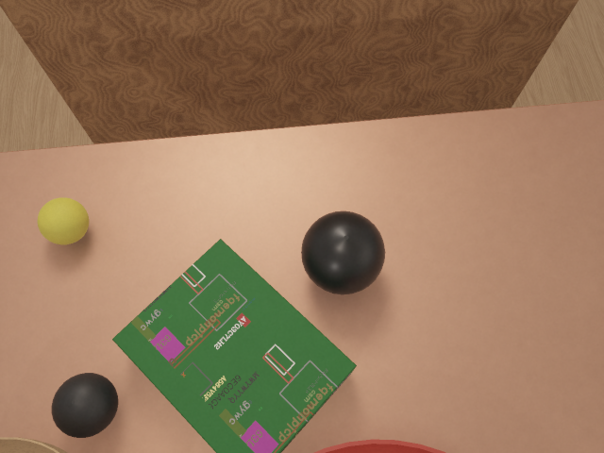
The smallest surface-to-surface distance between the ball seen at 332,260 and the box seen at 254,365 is 0.027 meters.
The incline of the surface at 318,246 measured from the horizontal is 40 deg.
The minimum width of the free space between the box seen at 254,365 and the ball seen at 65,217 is 0.096 meters.
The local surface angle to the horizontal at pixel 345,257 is 25 deg.
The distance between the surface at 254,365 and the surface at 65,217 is 0.197 meters.
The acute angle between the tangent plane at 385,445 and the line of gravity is 32 deg.
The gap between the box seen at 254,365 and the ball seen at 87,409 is 0.023 meters.
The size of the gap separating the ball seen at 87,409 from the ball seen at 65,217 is 0.111 meters.
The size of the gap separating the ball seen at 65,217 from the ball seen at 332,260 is 0.183 meters.
